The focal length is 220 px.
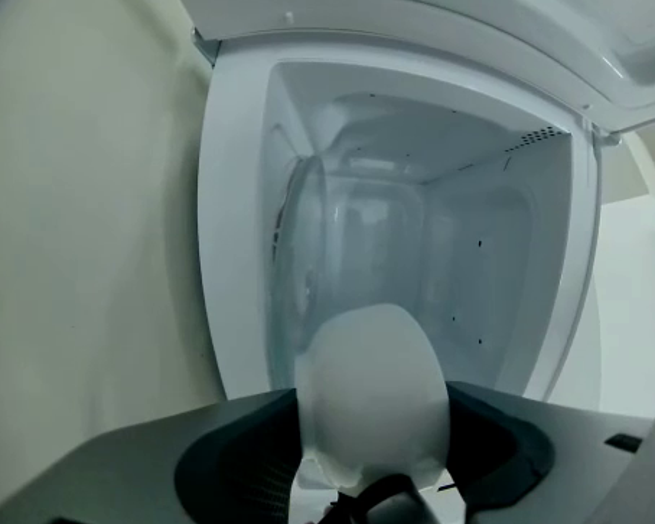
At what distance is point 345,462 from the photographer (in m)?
0.058

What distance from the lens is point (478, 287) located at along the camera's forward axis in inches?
7.92

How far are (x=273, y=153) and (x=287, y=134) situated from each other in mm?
36

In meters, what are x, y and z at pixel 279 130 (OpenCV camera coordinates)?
(-0.028, -0.071, 0.111)

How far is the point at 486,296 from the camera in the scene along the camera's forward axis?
0.183 m

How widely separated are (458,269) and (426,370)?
0.230 meters

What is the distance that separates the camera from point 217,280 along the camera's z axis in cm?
9.7

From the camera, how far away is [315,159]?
0.195 metres

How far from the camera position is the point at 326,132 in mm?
175

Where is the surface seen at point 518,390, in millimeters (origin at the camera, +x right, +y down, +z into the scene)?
(141, 98, 108)

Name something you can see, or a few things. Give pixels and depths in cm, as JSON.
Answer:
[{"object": "bowl", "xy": [372, 390], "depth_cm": 6.4}]

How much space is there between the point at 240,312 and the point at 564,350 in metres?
0.215

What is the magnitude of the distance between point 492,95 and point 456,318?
0.255 m

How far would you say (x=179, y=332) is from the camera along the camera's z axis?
0.103 meters

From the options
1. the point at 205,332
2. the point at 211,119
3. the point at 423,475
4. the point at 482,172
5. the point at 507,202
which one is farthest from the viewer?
the point at 482,172

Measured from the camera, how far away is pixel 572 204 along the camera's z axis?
0.258ft

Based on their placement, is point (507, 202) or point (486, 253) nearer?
point (507, 202)

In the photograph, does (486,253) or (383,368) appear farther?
(486,253)
